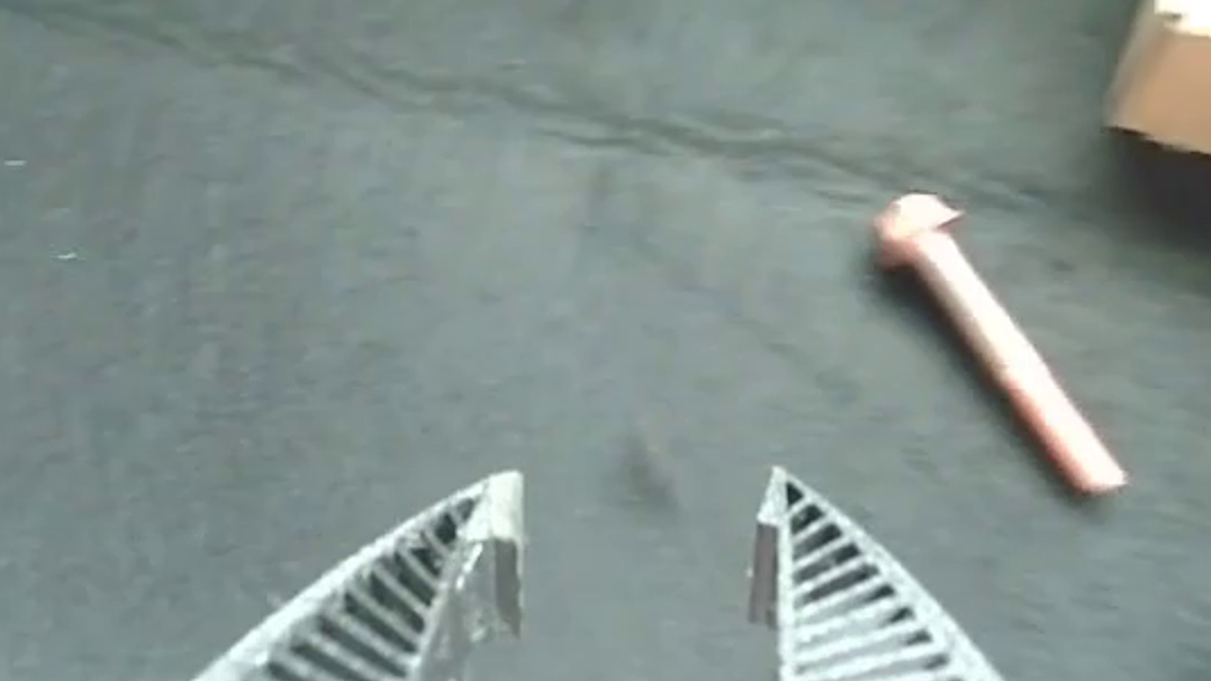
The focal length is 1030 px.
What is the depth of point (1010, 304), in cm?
23.1
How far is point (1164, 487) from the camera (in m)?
0.217
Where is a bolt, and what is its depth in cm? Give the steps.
Pixel: (997, 342)
Endpoints: (898, 200), (1081, 491)
Size in pixels = sqrt((1081 - 898)^2 + (491 - 200)^2) = 344 px
Physical size ≈ 7.3 cm
Depth = focal length * physical size / size in pixels = 1030 * 7.3 / 344 = 21.9 cm
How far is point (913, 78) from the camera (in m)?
0.250
